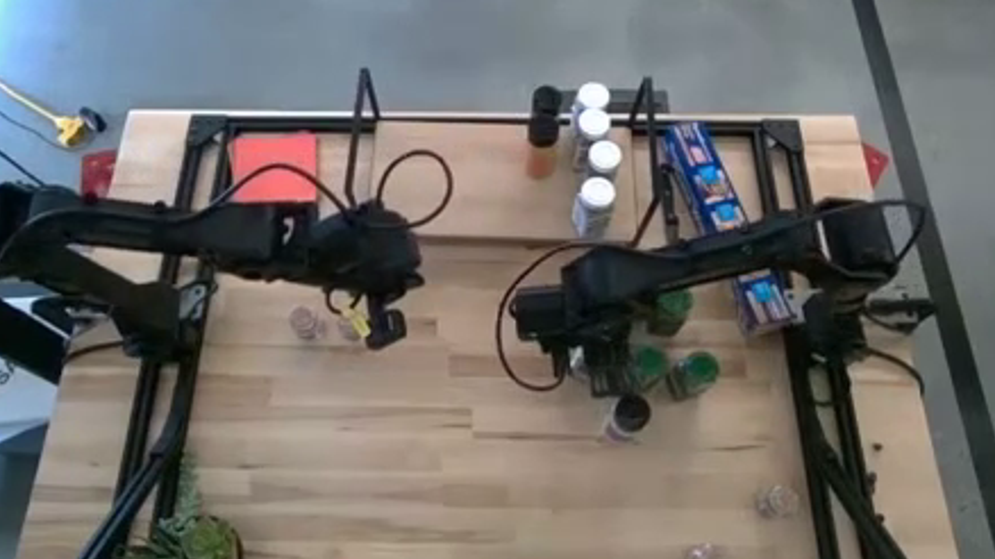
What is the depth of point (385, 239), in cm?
75.7
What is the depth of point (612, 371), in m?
0.90
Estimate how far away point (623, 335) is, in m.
0.91
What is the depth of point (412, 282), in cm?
91.0
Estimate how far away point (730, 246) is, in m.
0.70
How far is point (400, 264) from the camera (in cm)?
80.7
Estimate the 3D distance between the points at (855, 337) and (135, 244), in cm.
82.4
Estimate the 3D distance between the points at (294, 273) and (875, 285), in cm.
57.0
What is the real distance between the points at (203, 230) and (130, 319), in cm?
25.1
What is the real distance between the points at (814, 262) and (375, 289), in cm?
47.2
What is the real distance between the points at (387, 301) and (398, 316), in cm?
3.7
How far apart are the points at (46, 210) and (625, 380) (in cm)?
65.3
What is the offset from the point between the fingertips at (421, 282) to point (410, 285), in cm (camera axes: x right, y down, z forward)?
-1.1, 0.0, -3.9
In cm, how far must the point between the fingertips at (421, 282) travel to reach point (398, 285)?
7.5
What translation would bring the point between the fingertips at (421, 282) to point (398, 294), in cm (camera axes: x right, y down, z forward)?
-2.1, 0.9, -7.7
